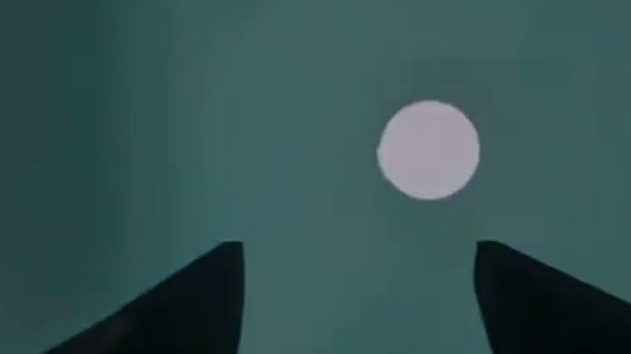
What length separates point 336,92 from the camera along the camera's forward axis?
0.30m

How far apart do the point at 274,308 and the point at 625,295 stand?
0.654ft

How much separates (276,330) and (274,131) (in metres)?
0.12

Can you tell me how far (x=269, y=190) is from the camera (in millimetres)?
313

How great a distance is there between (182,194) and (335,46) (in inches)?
4.97

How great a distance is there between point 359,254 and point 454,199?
0.207 feet

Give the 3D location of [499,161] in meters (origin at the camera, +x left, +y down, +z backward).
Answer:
(-0.100, -0.009, -0.291)

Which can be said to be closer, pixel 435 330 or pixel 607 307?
pixel 607 307

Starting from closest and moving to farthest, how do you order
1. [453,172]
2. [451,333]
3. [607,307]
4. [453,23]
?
[607,307]
[453,172]
[453,23]
[451,333]

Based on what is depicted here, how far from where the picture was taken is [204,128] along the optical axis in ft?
1.03

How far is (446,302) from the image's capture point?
0.31 meters

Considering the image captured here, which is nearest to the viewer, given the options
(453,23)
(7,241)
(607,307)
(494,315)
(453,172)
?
(607,307)

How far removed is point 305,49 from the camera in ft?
0.97

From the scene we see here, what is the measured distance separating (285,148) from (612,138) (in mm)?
176

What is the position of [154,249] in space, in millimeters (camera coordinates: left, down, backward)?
(100, 45, -331)

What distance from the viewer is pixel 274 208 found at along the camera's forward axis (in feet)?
1.03

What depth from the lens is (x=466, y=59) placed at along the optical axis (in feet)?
0.93

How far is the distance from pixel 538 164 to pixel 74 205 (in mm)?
278

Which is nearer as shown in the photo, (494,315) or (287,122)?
(494,315)

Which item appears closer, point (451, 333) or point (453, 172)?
point (453, 172)

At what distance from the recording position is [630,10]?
0.27 metres

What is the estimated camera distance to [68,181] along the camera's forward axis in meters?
0.33

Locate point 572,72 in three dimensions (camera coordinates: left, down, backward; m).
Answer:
(-0.135, -0.055, -0.277)
